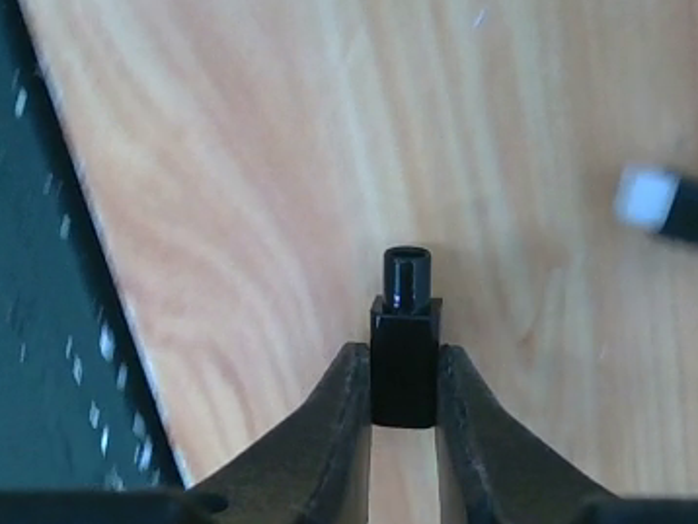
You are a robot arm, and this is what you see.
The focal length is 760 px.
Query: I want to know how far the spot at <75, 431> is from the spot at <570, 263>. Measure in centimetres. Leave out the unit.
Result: 11.4
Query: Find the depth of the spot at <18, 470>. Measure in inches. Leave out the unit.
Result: 7.1
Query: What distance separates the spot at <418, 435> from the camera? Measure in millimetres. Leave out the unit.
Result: 162
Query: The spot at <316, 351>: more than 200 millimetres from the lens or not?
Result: no
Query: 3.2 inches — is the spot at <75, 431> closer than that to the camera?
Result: no
